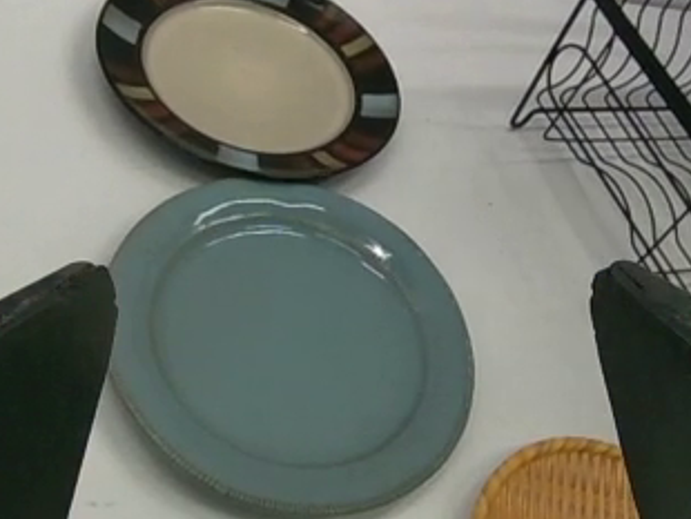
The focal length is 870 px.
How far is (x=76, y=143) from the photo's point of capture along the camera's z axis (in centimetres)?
55.1

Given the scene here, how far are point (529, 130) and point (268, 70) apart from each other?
22.8cm

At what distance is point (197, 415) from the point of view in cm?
46.3

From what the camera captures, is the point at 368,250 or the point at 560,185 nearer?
the point at 368,250

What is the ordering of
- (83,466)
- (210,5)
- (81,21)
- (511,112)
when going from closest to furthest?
(83,466)
(81,21)
(210,5)
(511,112)

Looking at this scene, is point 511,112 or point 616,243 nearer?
point 616,243

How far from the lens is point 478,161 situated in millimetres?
674

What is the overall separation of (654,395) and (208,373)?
382mm

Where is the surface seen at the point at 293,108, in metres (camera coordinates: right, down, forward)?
(-0.038, -0.110, 0.627)

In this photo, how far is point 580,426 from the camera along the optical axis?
55.4 centimetres

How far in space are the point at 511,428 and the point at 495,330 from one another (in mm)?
70

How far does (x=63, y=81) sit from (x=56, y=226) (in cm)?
12.1

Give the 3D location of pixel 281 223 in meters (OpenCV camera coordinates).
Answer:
(-0.040, -0.023, 0.557)

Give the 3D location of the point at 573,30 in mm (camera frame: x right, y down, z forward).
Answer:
(230, -231, 850)

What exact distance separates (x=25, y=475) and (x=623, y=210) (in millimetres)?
640

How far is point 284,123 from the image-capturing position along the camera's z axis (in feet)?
2.016

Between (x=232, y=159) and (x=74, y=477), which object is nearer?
(x=74, y=477)

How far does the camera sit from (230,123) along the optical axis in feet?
1.955

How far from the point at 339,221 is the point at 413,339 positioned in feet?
0.299

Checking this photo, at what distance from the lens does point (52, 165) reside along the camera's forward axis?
535 mm

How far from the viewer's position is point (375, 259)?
1.856 ft

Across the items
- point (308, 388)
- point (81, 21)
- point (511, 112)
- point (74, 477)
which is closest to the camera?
point (74, 477)

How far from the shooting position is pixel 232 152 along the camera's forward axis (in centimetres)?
56.8
